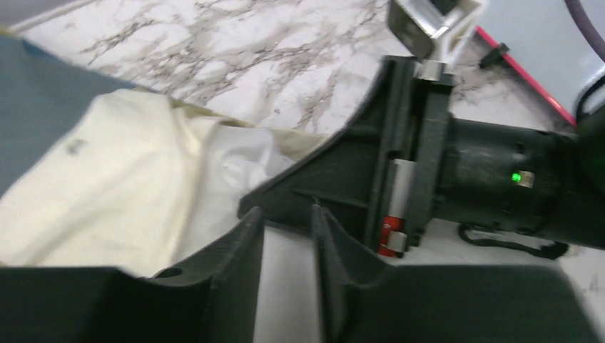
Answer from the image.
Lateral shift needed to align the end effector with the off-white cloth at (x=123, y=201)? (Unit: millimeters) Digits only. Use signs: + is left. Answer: 125
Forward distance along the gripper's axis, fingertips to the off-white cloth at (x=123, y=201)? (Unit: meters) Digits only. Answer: 0.048
